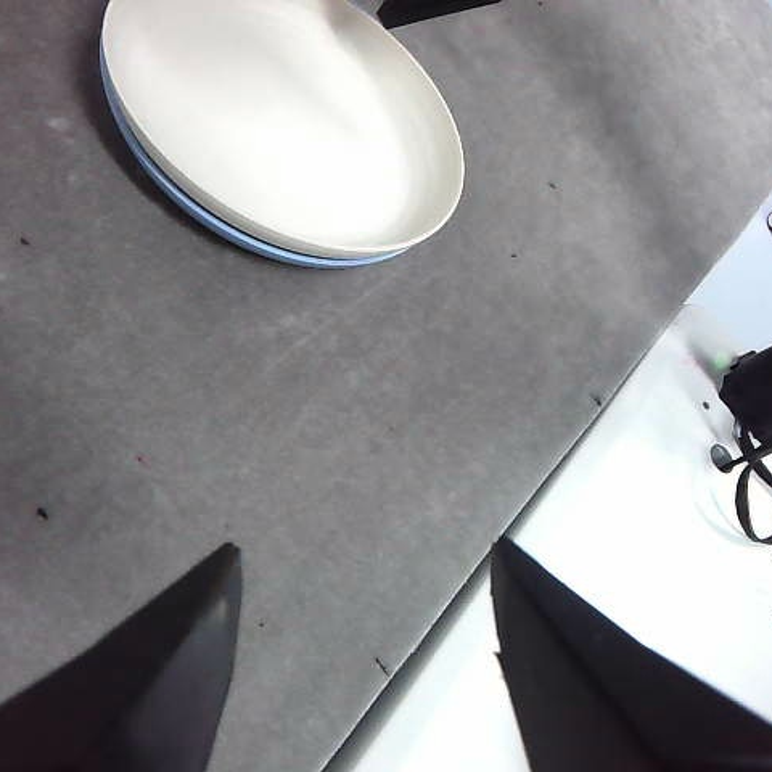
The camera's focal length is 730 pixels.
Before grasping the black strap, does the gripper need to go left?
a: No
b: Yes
a

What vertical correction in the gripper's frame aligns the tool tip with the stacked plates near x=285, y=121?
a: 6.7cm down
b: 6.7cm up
b

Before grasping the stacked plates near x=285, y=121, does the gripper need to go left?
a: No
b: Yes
b

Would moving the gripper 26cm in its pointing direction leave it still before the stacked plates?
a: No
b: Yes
b

